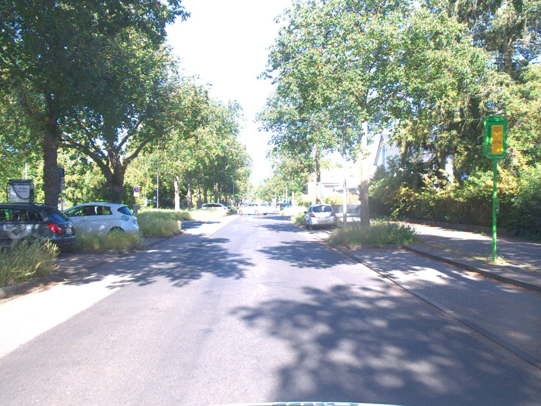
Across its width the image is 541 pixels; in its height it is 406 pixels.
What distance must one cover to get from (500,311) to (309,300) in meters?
2.88

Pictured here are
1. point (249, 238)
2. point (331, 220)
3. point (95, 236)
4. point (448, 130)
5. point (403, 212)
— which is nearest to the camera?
point (95, 236)

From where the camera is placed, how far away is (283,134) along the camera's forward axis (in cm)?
4098

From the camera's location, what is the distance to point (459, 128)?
95.8 ft

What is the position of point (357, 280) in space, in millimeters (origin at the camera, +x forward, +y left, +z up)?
(11228, -1790, -1535)

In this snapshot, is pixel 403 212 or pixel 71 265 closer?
pixel 71 265

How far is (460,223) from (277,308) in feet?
68.2

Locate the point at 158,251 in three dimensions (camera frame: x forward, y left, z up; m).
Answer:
(18.29, 3.74, -1.54)

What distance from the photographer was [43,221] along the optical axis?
15593 mm

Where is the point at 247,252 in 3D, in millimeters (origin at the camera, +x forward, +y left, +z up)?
(16807, 715, -1451)

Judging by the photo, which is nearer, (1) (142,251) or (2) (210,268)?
(2) (210,268)

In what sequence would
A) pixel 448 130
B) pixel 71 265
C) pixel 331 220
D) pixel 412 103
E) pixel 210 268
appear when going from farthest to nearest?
1. pixel 331 220
2. pixel 448 130
3. pixel 412 103
4. pixel 71 265
5. pixel 210 268

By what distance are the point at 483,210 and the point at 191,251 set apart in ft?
44.1

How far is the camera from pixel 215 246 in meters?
19.8

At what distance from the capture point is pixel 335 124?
37795 mm

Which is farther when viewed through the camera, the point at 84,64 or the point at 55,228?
the point at 55,228

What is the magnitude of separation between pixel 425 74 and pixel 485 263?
962cm

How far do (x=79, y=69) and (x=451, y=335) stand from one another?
461 inches

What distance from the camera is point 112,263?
15.0m

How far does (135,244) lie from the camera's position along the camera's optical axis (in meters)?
19.4

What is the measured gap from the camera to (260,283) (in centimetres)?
1056

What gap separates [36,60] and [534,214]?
15.7 m

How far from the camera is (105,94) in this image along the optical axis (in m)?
18.3
